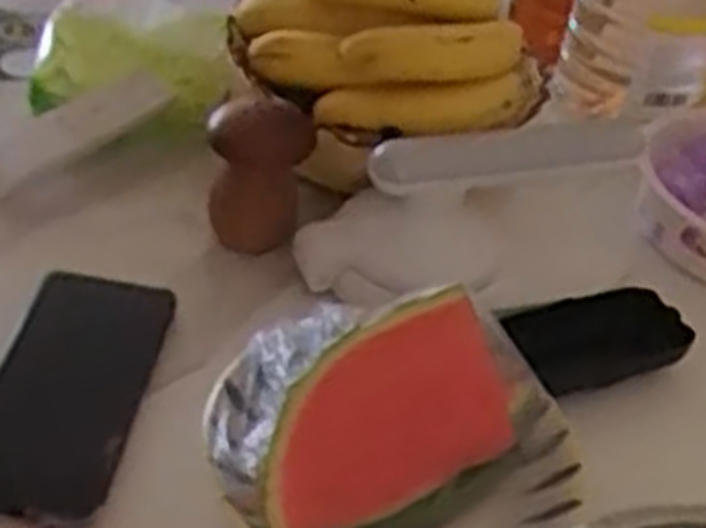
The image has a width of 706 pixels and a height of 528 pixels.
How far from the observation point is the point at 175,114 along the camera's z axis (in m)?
0.741

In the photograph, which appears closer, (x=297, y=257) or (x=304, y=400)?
(x=304, y=400)

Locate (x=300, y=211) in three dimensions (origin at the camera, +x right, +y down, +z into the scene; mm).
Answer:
(-31, -31, 687)

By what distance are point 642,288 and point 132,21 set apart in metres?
0.366

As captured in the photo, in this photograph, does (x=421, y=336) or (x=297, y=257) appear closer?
(x=421, y=336)

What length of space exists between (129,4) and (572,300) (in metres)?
0.342

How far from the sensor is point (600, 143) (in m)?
0.690

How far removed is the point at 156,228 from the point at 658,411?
0.308m

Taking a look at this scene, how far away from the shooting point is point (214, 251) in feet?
2.259

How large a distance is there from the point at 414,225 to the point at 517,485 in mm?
163

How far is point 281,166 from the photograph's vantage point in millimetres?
662

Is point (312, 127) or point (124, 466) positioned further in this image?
point (312, 127)

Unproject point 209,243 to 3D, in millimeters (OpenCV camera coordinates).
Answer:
(-86, -12, 697)

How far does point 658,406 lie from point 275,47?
298 millimetres

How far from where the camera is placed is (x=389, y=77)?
669mm

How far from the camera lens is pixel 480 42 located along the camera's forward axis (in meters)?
0.659

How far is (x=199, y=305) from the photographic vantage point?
673 millimetres

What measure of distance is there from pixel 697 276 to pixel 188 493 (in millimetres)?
340

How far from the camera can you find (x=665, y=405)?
630mm

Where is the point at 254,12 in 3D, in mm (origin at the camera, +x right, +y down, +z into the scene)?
(-60, -154, 709)

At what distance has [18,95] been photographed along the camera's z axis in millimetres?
804
